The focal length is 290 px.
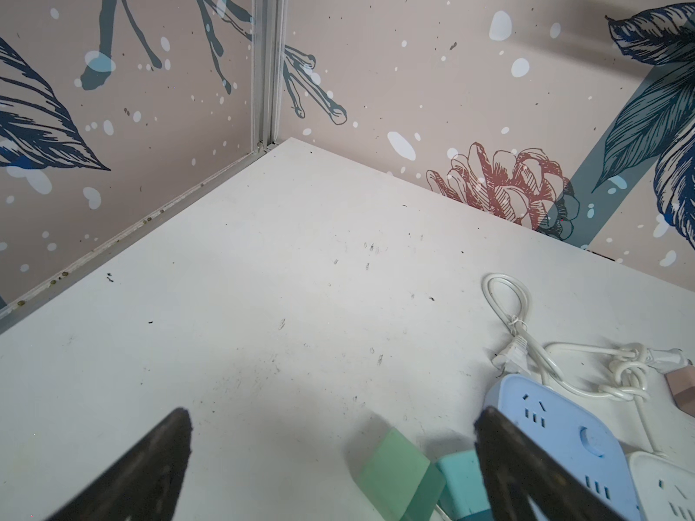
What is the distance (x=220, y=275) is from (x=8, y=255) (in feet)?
0.643

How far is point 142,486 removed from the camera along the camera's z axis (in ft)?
0.229

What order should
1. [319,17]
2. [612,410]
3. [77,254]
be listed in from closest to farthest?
[612,410] → [77,254] → [319,17]

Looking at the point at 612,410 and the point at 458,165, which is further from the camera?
the point at 458,165

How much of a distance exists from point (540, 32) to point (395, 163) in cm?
26.2

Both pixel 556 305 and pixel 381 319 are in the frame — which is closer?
pixel 381 319

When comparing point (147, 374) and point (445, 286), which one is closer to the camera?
point (147, 374)

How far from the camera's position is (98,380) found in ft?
0.692

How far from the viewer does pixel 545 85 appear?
1.463 feet

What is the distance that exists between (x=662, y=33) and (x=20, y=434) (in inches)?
29.34

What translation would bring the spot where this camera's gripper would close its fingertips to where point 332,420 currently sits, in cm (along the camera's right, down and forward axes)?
(-0.6, 6.9, 13.9)

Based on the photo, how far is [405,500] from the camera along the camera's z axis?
0.186 meters

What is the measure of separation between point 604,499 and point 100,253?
52.8 cm

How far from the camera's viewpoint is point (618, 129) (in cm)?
45.1

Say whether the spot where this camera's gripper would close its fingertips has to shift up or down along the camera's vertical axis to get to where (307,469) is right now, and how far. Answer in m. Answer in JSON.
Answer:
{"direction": "down", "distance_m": 0.088}

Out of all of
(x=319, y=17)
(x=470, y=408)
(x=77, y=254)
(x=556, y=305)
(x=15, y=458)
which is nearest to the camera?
(x=15, y=458)

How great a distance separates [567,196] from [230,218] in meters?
0.547

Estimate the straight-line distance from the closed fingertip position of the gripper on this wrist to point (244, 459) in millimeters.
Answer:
149

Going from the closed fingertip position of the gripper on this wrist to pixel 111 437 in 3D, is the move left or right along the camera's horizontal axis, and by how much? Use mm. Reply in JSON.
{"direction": "left", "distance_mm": 153}

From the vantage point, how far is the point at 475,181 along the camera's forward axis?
544mm

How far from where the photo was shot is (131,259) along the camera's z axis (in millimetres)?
291

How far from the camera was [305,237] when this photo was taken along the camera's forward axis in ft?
1.239

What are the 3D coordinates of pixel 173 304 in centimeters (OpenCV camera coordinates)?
(-16.4, 3.8, 26.9)

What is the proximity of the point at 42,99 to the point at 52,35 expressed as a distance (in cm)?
5.2

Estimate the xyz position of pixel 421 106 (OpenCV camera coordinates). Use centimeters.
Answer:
(12.5, -24.7, 50.5)

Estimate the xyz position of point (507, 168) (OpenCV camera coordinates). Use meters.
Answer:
(0.274, -0.149, 0.519)

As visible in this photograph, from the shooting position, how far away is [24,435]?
18.0cm
